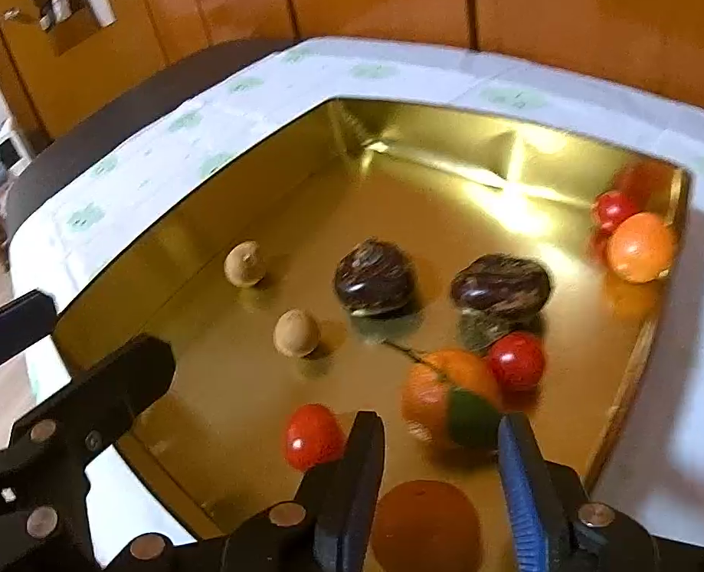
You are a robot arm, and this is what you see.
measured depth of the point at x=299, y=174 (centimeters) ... 37
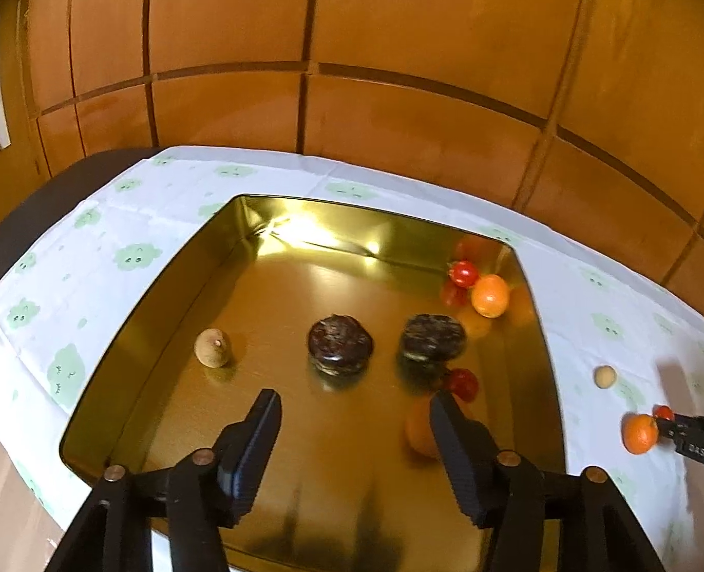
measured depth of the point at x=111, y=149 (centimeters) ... 61
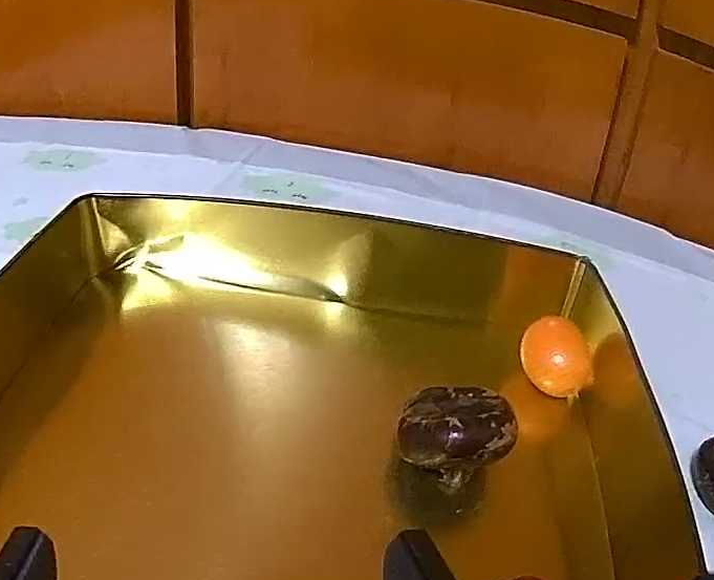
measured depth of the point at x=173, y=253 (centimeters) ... 35
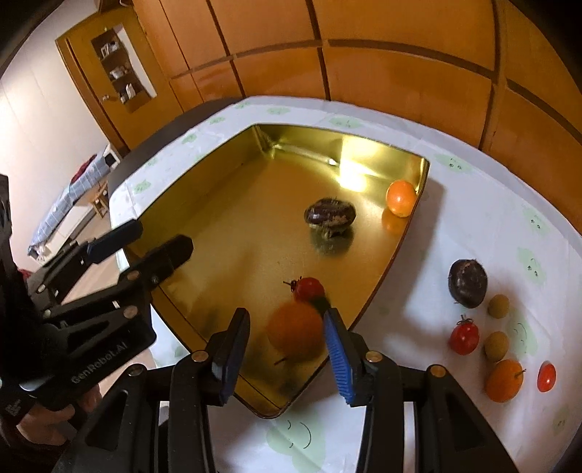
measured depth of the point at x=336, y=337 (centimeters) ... 10
